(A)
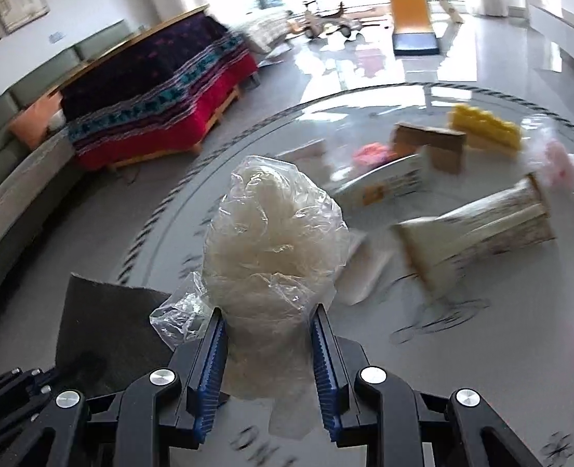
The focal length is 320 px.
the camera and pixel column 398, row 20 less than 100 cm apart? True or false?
False.
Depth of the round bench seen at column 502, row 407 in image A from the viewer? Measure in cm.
The depth is 18.4 cm.
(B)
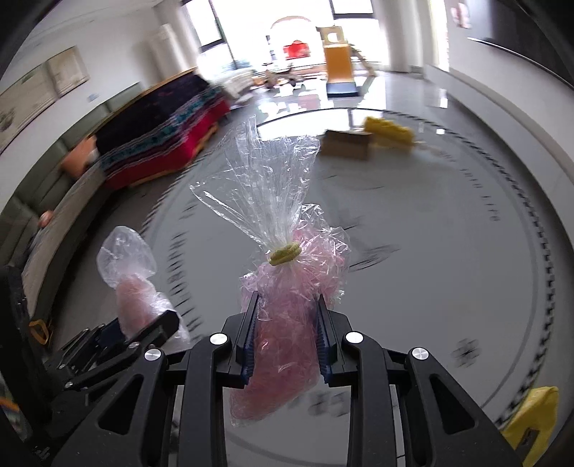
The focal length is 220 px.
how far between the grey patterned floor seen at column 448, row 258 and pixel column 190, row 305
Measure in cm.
About 33.1 cm apart.
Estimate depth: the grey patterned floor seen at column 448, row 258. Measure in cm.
Roughly 21.6 cm.
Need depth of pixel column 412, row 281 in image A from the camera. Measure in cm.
Somewhere near 29.2 cm.
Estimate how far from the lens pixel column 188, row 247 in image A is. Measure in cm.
It's about 42.0 cm away.
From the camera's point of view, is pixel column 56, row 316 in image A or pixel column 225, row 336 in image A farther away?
My answer is pixel column 56, row 316 in image A.
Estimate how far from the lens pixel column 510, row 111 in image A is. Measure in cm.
42.6 cm.
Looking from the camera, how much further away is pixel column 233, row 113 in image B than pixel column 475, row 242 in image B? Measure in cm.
Just about 185.3 cm.
